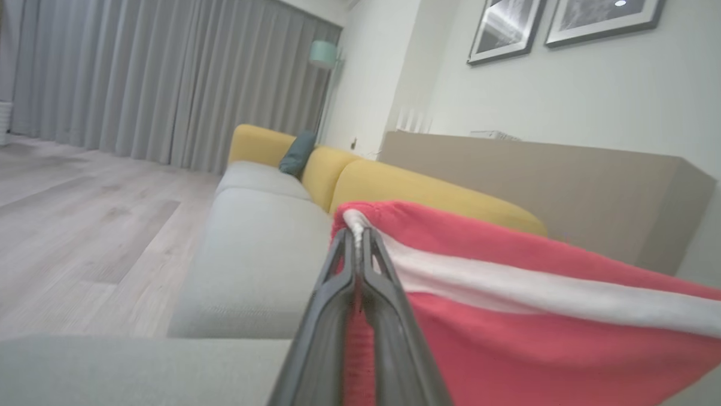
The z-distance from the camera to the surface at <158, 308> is 98 centimeters.
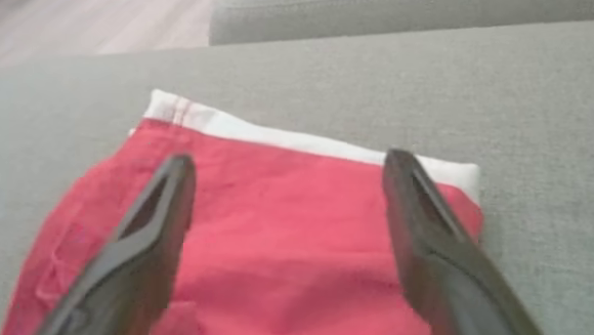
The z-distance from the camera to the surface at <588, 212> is 21 centimeters.
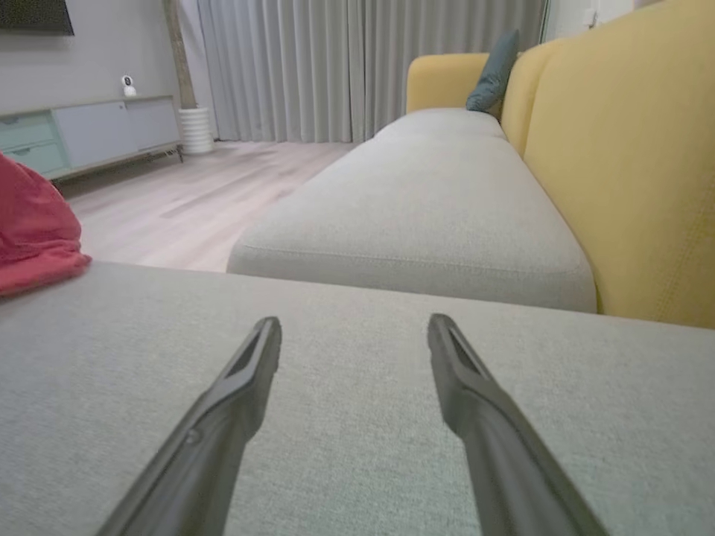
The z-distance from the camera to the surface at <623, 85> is 56 centimeters.
